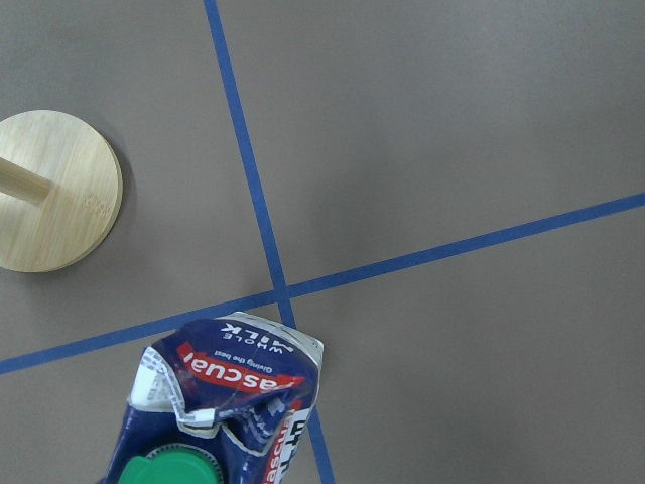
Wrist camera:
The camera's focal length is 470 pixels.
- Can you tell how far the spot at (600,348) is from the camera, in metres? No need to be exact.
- 0.36m
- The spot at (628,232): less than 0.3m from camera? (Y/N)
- N
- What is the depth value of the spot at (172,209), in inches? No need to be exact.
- 15in
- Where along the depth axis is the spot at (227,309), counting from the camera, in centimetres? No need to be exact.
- 36cm
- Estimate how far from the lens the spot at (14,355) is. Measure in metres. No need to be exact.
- 0.36m
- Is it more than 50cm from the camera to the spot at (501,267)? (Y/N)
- N
